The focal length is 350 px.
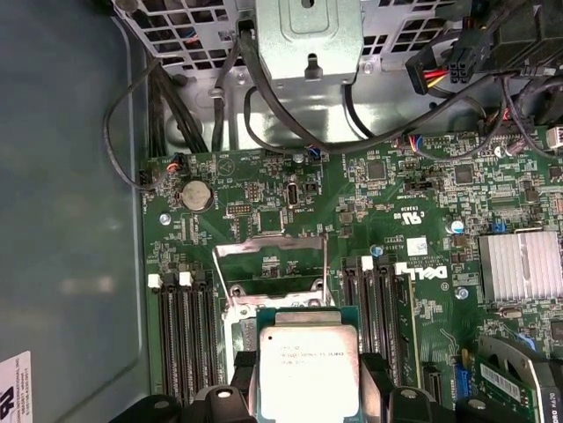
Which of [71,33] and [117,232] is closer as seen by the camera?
[71,33]

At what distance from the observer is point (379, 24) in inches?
8.33

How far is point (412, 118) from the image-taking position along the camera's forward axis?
25.1 cm

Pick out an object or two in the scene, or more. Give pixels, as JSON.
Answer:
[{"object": "cpu cover", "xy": [271, 249]}]

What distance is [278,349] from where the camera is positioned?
0.147 metres

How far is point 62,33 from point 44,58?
2.4 centimetres

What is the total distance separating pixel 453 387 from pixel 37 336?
237 mm

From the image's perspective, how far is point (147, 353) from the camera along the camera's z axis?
232mm

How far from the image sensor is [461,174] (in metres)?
0.234

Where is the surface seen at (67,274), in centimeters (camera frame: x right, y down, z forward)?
(-10.0, 2.7, 16.2)

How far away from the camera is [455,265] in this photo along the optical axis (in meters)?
0.231

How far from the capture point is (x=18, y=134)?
0.137 metres

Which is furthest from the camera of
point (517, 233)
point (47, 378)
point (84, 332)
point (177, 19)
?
point (517, 233)

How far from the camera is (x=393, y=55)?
24.8cm

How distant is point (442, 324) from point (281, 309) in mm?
130

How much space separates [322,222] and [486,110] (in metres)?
0.139

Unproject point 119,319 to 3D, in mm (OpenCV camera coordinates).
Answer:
(-96, 61, 207)

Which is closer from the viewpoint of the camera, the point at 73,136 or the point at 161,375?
the point at 73,136
